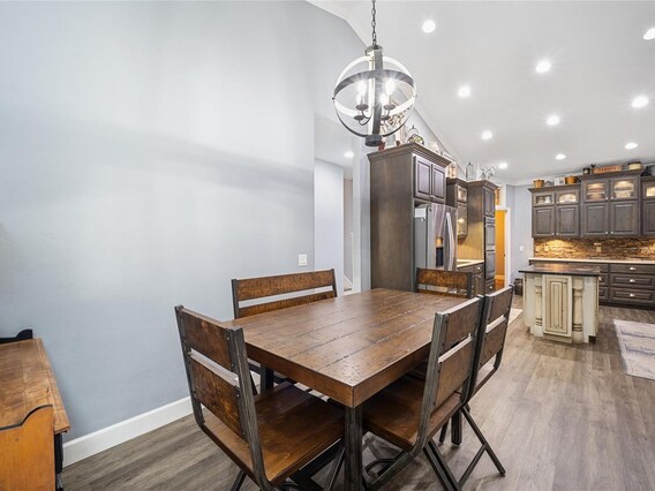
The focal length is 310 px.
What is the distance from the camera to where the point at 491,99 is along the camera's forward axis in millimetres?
4633

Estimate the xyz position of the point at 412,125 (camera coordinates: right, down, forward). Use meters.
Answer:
(1.27, -1.80, 4.57)

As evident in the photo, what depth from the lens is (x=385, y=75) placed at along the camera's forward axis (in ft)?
5.50

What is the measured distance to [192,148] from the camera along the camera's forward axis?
2237mm

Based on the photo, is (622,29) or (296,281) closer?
(296,281)

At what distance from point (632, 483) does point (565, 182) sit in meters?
6.65

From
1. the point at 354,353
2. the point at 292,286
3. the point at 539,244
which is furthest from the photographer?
the point at 539,244

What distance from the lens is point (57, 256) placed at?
1.73 metres

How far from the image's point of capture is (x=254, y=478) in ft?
3.20

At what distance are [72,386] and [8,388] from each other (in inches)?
36.3

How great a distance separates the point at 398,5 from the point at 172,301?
146 inches

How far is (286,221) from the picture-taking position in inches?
113

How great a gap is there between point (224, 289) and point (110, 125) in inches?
51.9

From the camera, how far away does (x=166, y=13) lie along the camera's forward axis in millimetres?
2091

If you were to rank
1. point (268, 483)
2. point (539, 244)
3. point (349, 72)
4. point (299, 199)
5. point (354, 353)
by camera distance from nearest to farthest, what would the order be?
point (268, 483), point (354, 353), point (299, 199), point (349, 72), point (539, 244)

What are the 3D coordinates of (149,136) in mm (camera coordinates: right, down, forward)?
(-1164, -712, 2037)

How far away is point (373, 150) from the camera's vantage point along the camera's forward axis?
3.87 metres

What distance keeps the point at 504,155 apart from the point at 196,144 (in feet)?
20.0

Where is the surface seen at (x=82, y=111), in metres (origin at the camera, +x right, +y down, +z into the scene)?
(-1.40, -0.77, 1.79)

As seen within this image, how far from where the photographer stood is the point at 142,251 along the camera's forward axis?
6.63 feet

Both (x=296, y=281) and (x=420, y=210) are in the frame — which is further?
(x=420, y=210)

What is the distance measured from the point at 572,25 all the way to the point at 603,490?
414 centimetres

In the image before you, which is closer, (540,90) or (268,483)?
(268,483)
